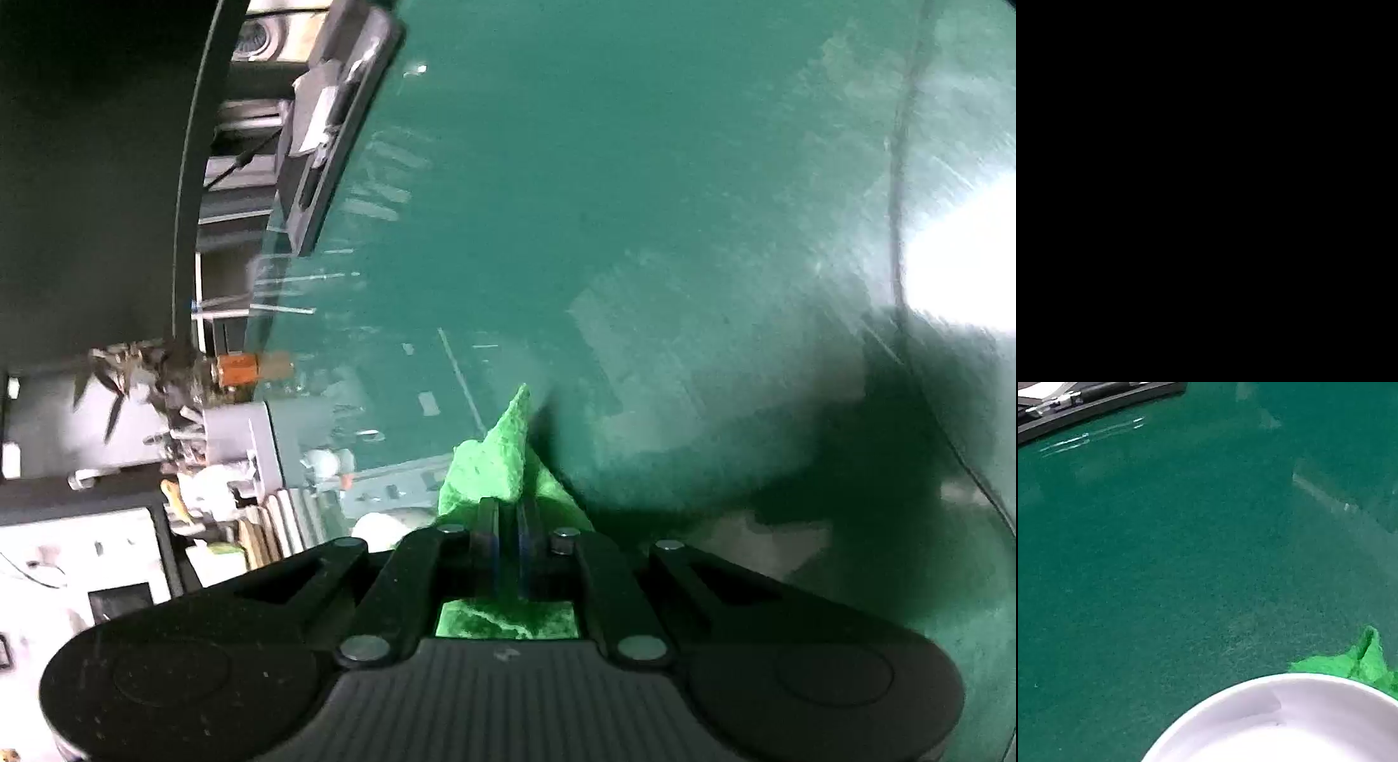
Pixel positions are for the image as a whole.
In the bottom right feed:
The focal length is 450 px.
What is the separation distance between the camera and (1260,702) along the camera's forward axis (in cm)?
13.8

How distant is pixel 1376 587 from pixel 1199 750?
145mm

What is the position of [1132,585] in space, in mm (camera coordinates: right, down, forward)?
(-39, 6, 228)

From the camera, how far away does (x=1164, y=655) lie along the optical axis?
0.666 ft

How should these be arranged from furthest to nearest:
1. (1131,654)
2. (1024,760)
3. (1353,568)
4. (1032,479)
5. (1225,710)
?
(1032,479)
(1353,568)
(1131,654)
(1024,760)
(1225,710)

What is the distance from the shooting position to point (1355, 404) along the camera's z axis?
358 mm

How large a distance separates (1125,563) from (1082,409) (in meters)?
0.156

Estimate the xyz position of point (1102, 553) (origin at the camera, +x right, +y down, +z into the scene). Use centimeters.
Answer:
(-5.7, -1.1, 24.2)

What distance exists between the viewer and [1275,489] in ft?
0.910

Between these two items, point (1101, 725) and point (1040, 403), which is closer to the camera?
point (1101, 725)

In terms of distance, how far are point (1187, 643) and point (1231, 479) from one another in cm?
12.1

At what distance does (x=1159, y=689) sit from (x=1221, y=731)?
6.2 centimetres

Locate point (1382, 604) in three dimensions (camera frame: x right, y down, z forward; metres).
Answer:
(0.091, 0.014, 0.224)

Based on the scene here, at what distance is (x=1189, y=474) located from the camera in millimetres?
284

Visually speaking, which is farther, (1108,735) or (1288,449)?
(1288,449)

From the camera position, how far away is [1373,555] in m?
0.245

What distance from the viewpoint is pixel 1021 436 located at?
1.007 feet

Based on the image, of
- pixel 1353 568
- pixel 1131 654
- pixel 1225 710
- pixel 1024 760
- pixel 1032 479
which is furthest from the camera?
pixel 1032 479

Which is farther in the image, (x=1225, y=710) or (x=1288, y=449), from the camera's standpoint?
(x=1288, y=449)

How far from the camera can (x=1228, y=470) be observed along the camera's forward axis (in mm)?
288

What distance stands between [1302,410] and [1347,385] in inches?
3.06

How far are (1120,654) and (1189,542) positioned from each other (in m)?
0.076

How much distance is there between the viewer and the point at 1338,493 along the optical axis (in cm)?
27.8
